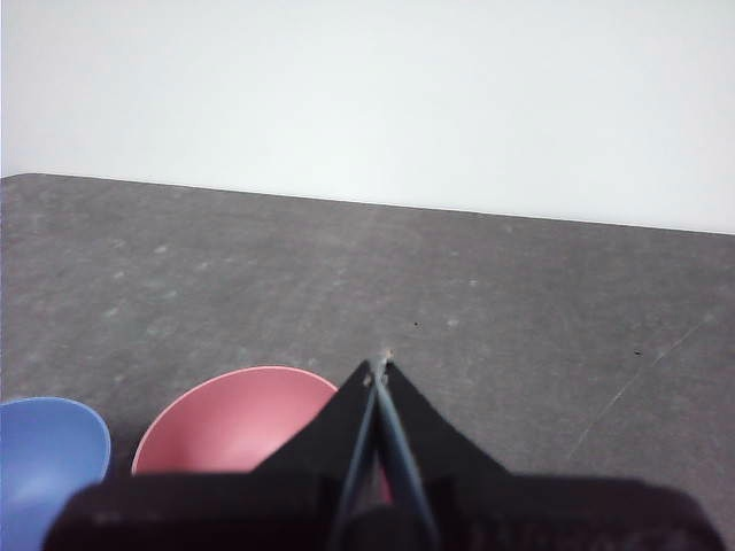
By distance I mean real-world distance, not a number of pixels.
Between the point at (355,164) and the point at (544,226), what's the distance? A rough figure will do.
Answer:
about 12 inches
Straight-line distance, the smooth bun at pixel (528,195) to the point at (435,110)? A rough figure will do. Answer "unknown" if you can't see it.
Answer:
unknown
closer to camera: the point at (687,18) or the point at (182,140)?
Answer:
the point at (687,18)
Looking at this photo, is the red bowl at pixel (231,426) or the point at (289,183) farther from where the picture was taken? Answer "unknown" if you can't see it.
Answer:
the point at (289,183)
